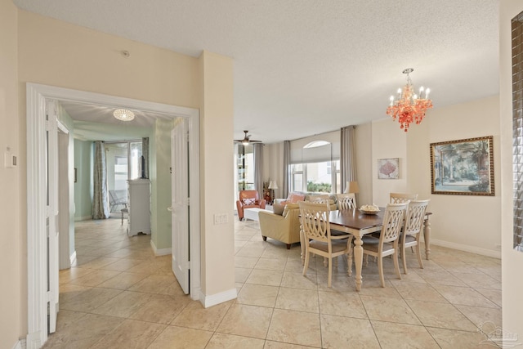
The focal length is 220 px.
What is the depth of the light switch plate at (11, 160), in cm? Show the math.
Opposite edges: (9, 151), (9, 167)
Actual span ≈ 11.9 cm
Span in pixels = 167 − 151 = 16 px
Distance = focal length × actual span ÷ span in pixels = 220 × 11.9 ÷ 16 = 163.6 cm
